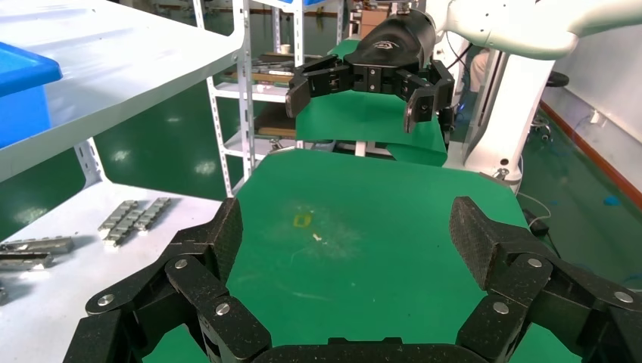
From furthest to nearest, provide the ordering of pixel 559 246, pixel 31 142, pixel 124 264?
pixel 559 246 → pixel 124 264 → pixel 31 142

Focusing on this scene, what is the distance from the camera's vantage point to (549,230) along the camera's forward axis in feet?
7.245

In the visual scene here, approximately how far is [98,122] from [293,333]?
1.171 ft

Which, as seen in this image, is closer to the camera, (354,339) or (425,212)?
(354,339)

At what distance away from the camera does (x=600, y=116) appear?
10.051ft

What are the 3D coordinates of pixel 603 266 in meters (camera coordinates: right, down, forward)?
(1.692, 0.487, 1.958)

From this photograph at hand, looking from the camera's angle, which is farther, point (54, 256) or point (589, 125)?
point (589, 125)

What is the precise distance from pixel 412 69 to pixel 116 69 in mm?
401

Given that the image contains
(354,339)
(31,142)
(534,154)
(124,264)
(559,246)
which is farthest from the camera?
(534,154)

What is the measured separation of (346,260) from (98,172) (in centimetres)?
83.1

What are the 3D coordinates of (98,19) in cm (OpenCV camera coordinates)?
(-41.4, -30.9, 60.4)

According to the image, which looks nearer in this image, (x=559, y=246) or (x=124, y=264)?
(x=124, y=264)

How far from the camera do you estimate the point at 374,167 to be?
862 mm

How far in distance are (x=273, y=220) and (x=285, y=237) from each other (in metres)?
0.054

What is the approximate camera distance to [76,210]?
79.4 cm

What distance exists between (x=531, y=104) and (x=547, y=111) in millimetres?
2771

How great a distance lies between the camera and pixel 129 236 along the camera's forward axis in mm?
730

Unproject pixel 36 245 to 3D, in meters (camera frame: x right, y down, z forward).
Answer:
(-0.580, 0.122, 0.663)

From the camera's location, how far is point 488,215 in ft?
2.385

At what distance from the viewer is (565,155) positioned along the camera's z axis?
10.460ft

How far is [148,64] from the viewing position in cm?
48.7

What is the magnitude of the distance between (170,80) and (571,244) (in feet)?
8.285

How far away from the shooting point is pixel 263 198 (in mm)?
728
